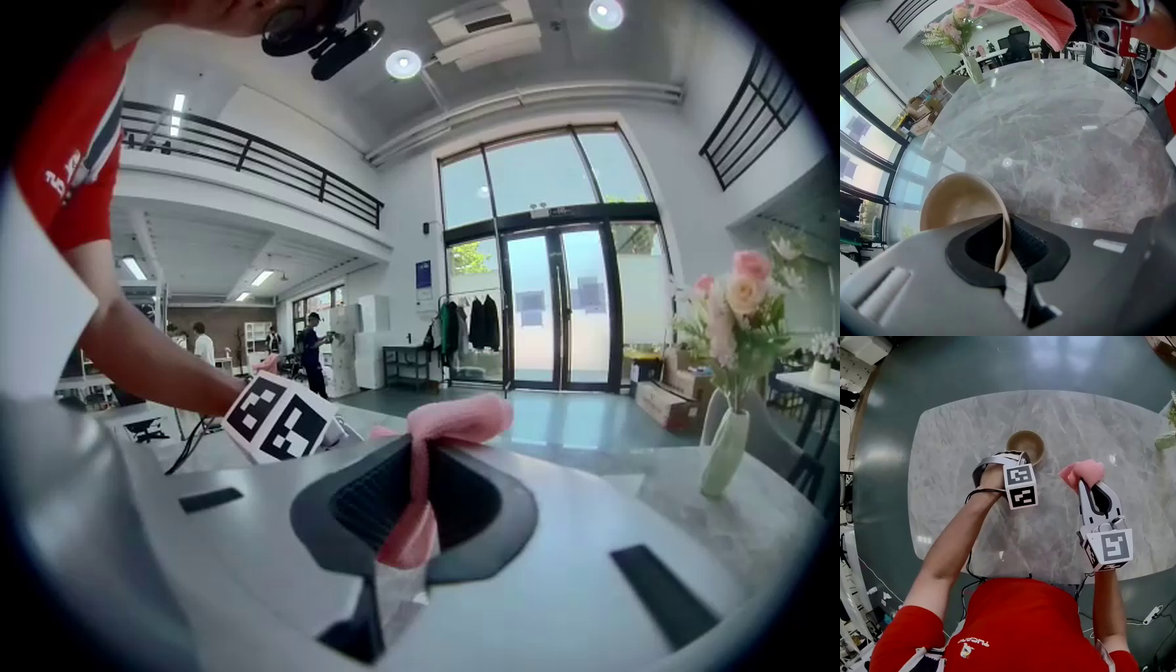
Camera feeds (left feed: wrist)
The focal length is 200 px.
Measured from the camera, the point at (480, 315) is 261 cm away.
Between the point at (495, 295) and the point at (372, 356), the one that lies farther from the camera is the point at (372, 356).
Seen from the camera, the point at (583, 256) lies at a depth of 215 cm.
Between the point at (577, 231) and the point at (519, 202), the one that lies farther from the camera is the point at (519, 202).
The distance from the camera to the point at (475, 321) is 267 cm.
The direct distance between the point at (495, 295) and the point at (480, 315) works out to 46 cm.
